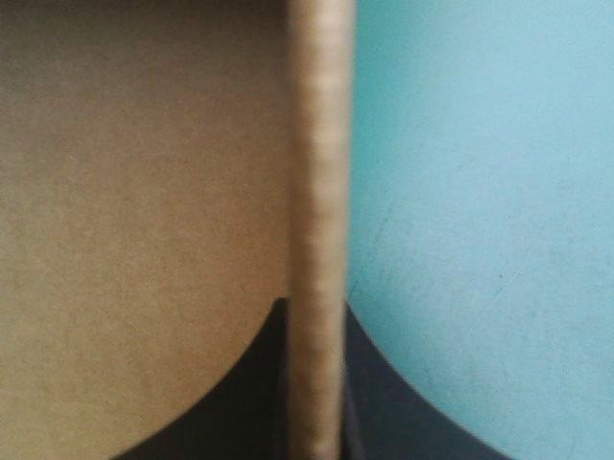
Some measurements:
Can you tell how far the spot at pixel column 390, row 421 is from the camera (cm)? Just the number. 6.9
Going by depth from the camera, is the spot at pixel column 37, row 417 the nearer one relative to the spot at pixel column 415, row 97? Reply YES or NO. YES.
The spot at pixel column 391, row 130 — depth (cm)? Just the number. 34.4
